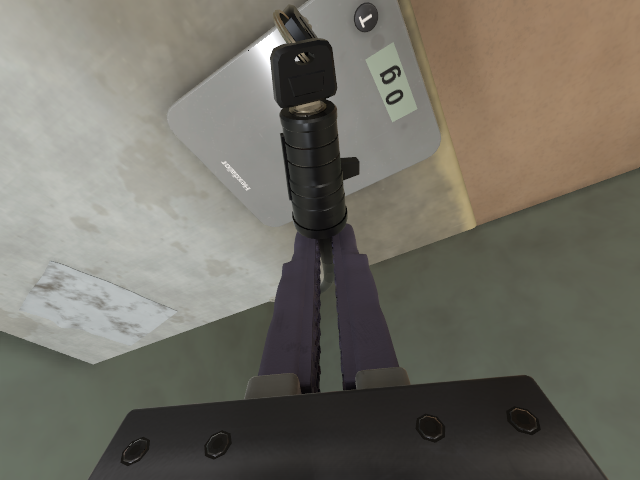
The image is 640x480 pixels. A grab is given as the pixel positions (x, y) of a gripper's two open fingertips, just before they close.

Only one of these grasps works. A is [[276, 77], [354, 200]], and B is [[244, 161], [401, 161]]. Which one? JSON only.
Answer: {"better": "B", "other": "finger_hits_object"}

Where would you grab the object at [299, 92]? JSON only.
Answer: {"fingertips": [[259, 121], [385, 118]]}

